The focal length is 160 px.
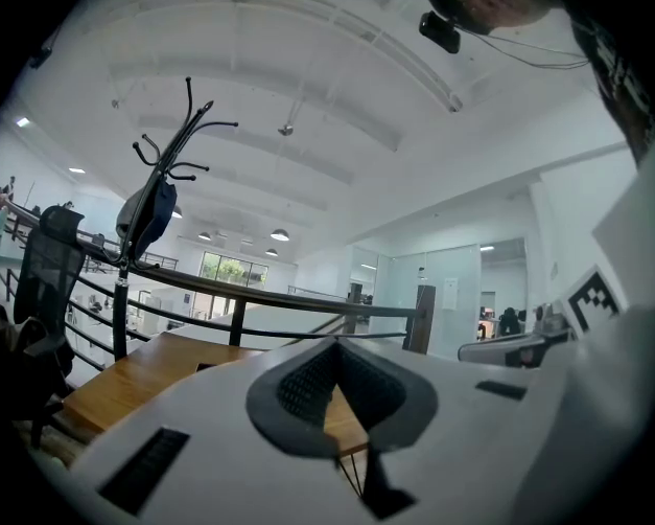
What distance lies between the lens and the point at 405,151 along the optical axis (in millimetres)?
2054

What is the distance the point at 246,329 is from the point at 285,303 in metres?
0.27

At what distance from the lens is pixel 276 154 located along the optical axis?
293.2 cm

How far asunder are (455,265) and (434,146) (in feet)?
7.71

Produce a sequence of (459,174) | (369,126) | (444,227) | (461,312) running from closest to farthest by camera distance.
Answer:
1. (459,174)
2. (369,126)
3. (461,312)
4. (444,227)

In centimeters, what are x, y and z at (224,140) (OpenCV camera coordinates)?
(-223.7, -259.9, 253.3)

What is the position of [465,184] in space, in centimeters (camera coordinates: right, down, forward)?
(137.7, -78.1, 117.1)

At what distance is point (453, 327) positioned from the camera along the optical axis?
247.5 cm

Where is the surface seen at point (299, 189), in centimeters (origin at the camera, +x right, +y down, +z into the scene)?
(-78.7, -200.9, 410.3)

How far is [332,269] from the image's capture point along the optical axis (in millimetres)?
3929

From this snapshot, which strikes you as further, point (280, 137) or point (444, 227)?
point (444, 227)

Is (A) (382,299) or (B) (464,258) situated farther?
(A) (382,299)

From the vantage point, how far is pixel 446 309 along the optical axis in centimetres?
271.6

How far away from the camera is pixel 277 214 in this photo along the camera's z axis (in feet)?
16.80

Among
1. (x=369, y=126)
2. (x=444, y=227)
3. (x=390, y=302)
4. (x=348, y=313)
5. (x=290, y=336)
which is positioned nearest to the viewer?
(x=290, y=336)

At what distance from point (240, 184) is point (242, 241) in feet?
8.53

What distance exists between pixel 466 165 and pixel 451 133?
24.89 inches

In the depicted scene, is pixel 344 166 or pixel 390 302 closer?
pixel 344 166

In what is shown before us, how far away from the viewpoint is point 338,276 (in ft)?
12.06

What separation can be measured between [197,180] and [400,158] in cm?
524.6

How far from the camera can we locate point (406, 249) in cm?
387.6

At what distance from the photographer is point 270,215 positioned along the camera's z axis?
5022mm

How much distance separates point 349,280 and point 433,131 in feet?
10.79
